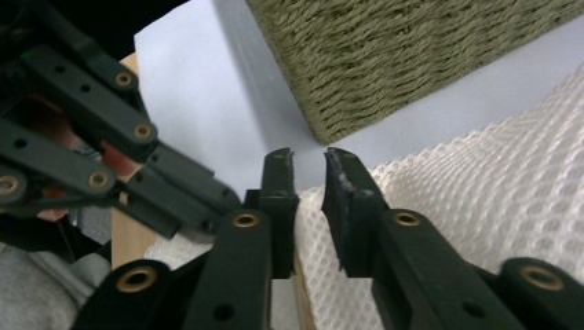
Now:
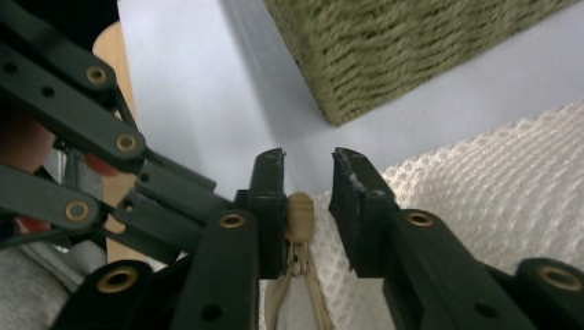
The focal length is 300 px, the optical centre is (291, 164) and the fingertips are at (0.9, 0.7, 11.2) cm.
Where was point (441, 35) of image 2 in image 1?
[411, 66]
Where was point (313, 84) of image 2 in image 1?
[302, 107]
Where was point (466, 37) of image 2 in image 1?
[434, 69]
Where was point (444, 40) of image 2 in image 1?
[414, 71]
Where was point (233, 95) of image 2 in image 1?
[234, 117]
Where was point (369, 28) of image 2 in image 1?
[347, 60]
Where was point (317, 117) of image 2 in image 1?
[308, 137]
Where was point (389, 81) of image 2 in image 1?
[369, 105]
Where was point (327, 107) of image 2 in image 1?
[315, 127]
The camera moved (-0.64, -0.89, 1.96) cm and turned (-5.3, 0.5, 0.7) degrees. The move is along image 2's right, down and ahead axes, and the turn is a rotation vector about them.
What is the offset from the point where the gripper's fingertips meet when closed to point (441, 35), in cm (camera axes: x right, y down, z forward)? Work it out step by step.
In image 1: (411, 66)
Lens distortion: small
Without the rotation = (411, 66) rotated by (5.3, -0.5, -0.7) degrees = (411, 33)
Parallax in x = 411 - 441 = -30 px
Pixels from centre = 411 - 291 = 120 px
Depth = (focal length * move right - pixels from centre * move ahead) / parallax = (300 * (-0.64) - 120 * 1.96) / (-30) = (-192 - 235.2) / (-30) = -427.2 / (-30) = 14.2 cm
Right of the camera = (x - centre x) * depth / focal length = (441 - 291) * 14.2 / 300 = 7.1 cm
Down from the camera = (y - centre y) * depth / focal length = (35 - 164) * 14.2 / 300 = -6.1 cm
Offset = (right, down, depth) - fingertips = (7.1, -6.1, 14.2) - (0.9, 0.7, 11.2) = (6.2, -6.8, 3.0) cm
If I closed now, would that point be between the fingertips? no
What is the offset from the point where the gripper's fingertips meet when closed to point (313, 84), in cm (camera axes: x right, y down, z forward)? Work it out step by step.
In image 1: (302, 107)
Lens distortion: small
Without the rotation = (302, 107) rotated by (5.3, -0.5, -0.7) degrees = (299, 78)
Parallax in x = 299 - 313 = -14 px
Pixels from centre = 299 - 291 = 8 px
Depth = (focal length * move right - pixels from centre * move ahead) / parallax = (300 * (-0.64) - 8 * 1.96) / (-14) = (-192 - 15.68) / (-14) = -207.68 / (-14) = 14.8 cm
Right of the camera = (x - centre x) * depth / focal length = (313 - 291) * 14.8 / 300 = 1.1 cm
Down from the camera = (y - centre y) * depth / focal length = (84 - 164) * 14.8 / 300 = -3.9 cm
Offset = (right, down, depth) - fingertips = (1.1, -3.9, 14.8) - (0.9, 0.7, 11.2) = (0.2, -4.6, 3.6) cm
If I closed now, would that point be between the fingertips? no
